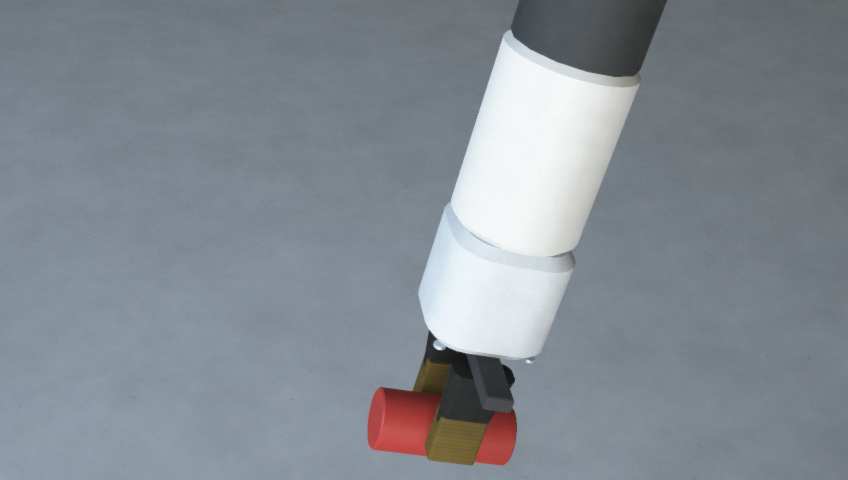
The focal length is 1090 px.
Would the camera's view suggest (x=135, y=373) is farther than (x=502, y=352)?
Yes

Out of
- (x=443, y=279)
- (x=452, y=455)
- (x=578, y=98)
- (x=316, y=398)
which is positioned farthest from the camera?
(x=316, y=398)

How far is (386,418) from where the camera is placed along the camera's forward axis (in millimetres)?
442

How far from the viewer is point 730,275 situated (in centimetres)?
96.5

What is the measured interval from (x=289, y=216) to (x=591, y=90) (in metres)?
0.68

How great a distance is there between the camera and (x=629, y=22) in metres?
0.36

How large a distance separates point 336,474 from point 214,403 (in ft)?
0.38

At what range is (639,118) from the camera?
121.8cm

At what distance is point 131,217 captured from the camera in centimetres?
100.4

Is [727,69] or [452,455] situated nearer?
[452,455]

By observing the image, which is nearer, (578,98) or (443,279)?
(578,98)

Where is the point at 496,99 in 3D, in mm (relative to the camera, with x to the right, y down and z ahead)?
(25, -49, 382)

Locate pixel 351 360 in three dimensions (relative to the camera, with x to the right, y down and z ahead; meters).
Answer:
(-0.056, 0.093, 0.845)

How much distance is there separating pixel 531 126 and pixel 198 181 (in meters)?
0.74

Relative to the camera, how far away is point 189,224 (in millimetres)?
998

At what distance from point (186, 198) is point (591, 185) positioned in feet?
2.32

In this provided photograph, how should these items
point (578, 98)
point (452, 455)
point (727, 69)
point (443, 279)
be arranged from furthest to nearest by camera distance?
point (727, 69), point (452, 455), point (443, 279), point (578, 98)

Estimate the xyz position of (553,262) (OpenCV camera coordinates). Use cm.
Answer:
(4.8, 0.8, 40.2)

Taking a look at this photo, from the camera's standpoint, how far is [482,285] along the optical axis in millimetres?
399

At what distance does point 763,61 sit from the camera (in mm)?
1366

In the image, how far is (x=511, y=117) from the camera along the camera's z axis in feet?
1.24

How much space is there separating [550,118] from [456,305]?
3.18 inches

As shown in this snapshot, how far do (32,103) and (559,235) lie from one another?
0.94 metres
